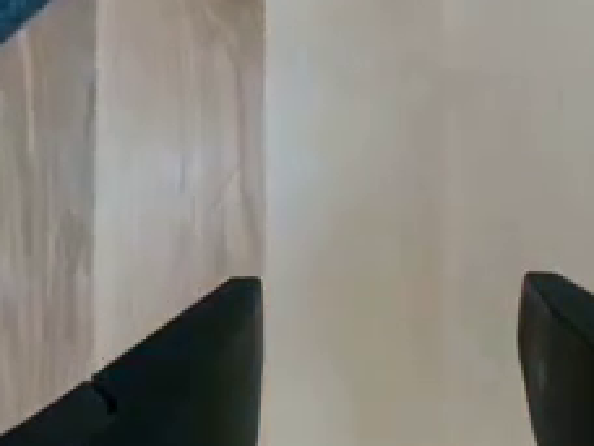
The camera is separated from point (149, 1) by 21.2cm.
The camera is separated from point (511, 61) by 20.1cm.
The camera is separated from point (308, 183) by 20.8cm.
